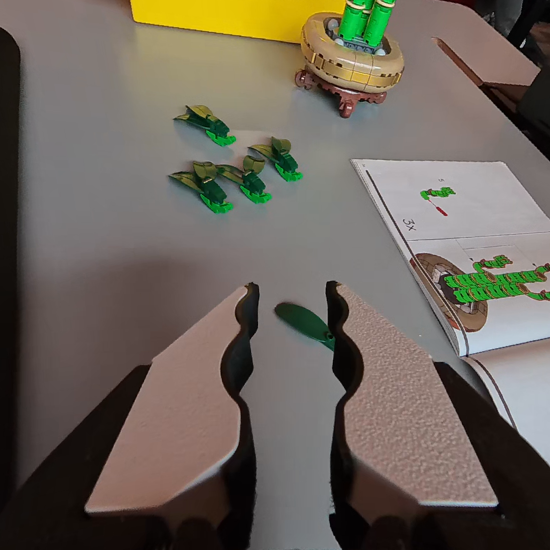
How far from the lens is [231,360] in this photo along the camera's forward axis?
0.096m

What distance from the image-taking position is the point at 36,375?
0.179 meters

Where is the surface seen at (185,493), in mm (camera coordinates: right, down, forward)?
(-15, 38, 62)

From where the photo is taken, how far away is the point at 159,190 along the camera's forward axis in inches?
10.78

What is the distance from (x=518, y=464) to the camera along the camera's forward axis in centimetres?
6.3

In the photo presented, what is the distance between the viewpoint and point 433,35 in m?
0.592

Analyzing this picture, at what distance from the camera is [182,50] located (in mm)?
404

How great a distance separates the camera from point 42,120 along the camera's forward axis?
0.974ft

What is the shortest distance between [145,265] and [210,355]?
0.150m

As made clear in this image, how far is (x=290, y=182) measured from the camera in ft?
1.010

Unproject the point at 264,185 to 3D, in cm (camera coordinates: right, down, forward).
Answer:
(-0.6, -6.1, 28.1)

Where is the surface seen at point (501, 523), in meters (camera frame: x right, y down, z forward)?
(0.036, 0.040, 0.054)

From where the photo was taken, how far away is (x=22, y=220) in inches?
9.31

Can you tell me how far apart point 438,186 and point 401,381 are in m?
0.305
